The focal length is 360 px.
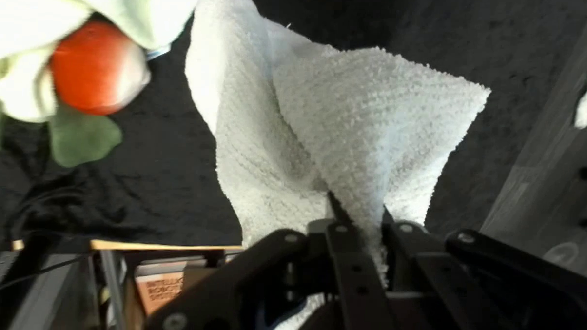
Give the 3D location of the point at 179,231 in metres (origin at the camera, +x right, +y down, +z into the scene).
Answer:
(-0.150, 0.088, 0.468)

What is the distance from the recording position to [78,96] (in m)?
0.285

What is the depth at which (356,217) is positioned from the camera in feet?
0.447

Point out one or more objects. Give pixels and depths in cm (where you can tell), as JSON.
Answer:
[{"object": "towel", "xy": [336, 99]}, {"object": "red-and-white radish", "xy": [97, 67], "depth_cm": 28.0}]

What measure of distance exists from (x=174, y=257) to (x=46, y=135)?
69.5 centimetres

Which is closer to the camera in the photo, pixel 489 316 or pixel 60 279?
pixel 489 316

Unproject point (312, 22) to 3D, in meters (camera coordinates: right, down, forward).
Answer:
(0.019, -0.142, 0.356)

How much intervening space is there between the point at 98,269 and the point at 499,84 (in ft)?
5.526

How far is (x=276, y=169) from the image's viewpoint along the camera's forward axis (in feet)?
0.515

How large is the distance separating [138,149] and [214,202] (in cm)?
11.2

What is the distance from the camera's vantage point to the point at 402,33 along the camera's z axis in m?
0.376

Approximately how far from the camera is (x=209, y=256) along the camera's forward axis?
99.7 cm

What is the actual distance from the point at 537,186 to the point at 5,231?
2.089 metres

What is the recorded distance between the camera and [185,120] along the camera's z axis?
0.389 m

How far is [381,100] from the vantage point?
0.144 m

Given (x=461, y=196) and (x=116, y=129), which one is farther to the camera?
(x=461, y=196)

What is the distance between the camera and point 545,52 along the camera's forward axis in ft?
1.347

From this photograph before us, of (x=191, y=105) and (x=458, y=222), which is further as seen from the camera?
(x=458, y=222)
